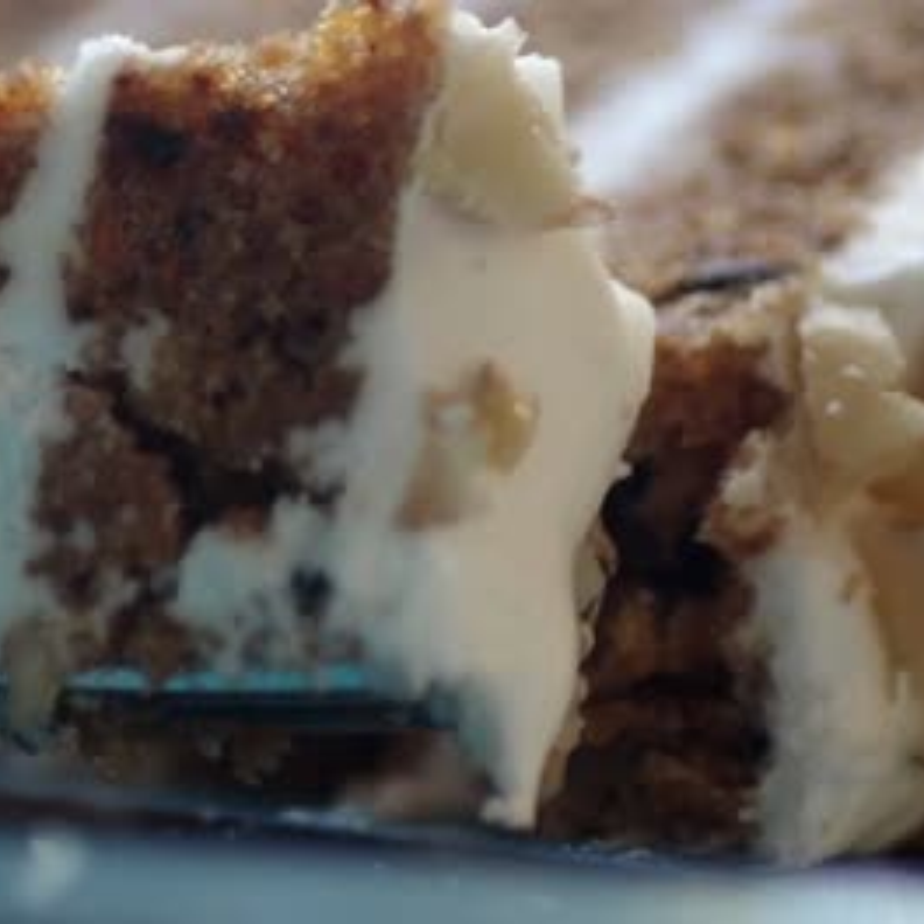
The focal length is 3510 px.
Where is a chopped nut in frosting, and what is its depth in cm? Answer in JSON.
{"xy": [498, 145], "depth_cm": 29.6}
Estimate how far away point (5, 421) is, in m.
0.309
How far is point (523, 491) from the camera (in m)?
0.299
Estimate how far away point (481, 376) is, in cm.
29.5
